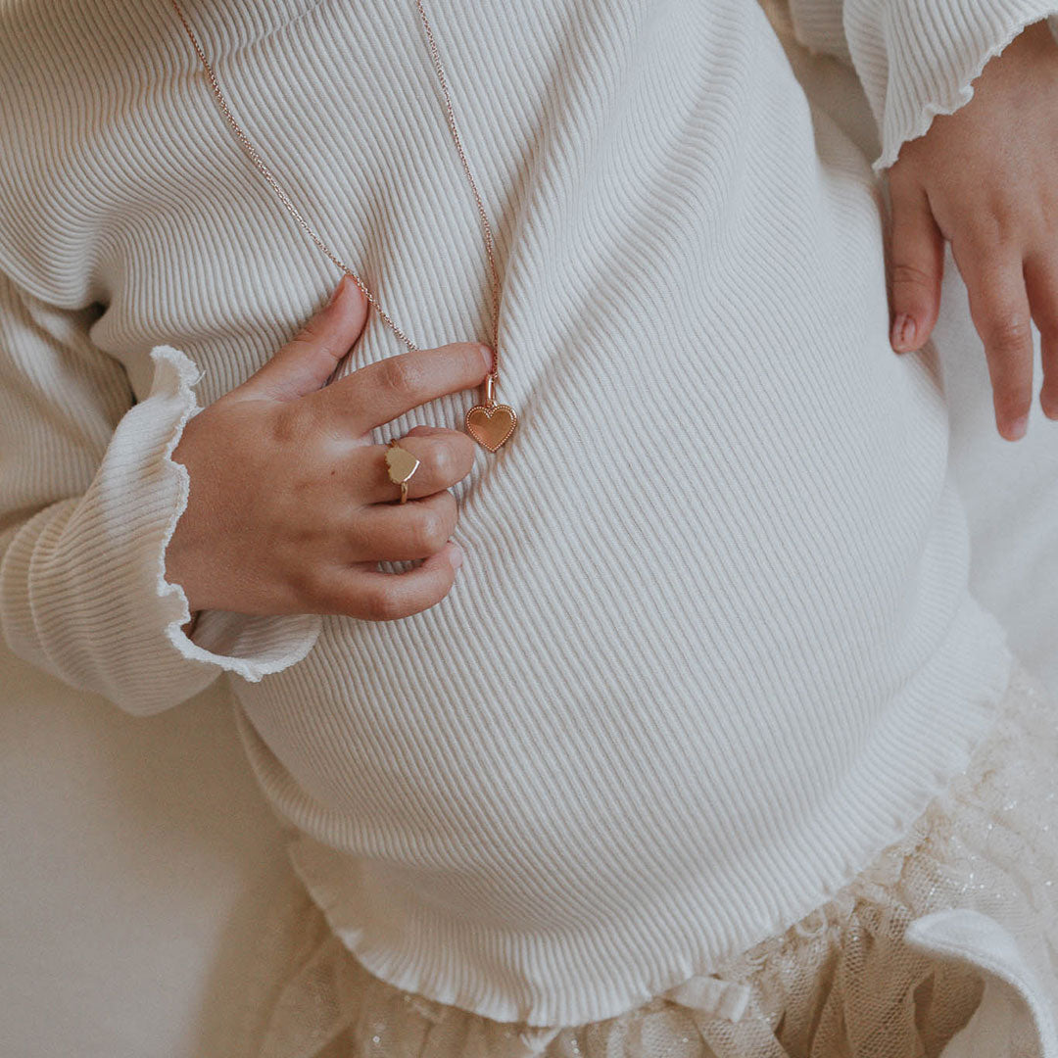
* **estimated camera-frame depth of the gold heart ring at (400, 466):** 0.35 metres
